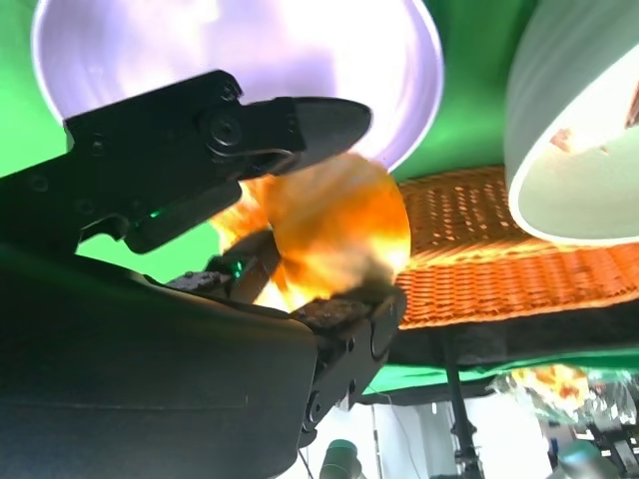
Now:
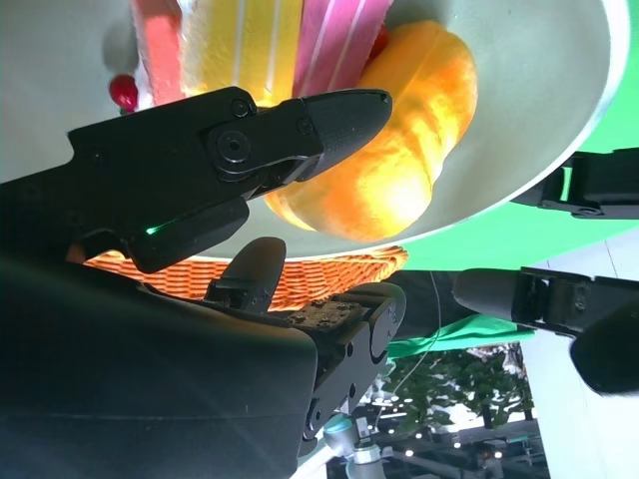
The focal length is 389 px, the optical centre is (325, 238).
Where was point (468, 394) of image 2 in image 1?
out of view
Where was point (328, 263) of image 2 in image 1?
[619, 250]
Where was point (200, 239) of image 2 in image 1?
on the gripper
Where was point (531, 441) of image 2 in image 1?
out of view
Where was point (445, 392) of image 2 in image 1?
out of view
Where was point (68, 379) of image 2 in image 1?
on the gripper
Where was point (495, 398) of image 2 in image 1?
out of view
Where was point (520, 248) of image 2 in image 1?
out of view
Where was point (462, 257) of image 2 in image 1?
out of view
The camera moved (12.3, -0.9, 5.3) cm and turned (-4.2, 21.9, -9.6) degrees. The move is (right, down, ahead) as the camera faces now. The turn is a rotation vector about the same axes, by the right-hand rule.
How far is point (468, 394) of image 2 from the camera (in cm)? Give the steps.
Match in image 1: out of view, so can't triangulate
Estimated depth ≈ 354.4 cm
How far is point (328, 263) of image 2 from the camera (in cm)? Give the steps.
Match in image 1: (619, 250)
Lens distortion: small
Corrected for the turn = (619, 250) rotated by (4.2, -21.9, 9.6) degrees = (428, 251)
Shift in x = 428 − 328 = 100 px
Pixels from centre = 428 − 325 = 103 px
Depth = (focal length × move right − pixels from centre × move ahead) / shift = (389 × 12.3 − 103 × 5.3) / 100 = (4784.7 − 545.9) / 100 = 4238.8 / 100 = 42.4 cm
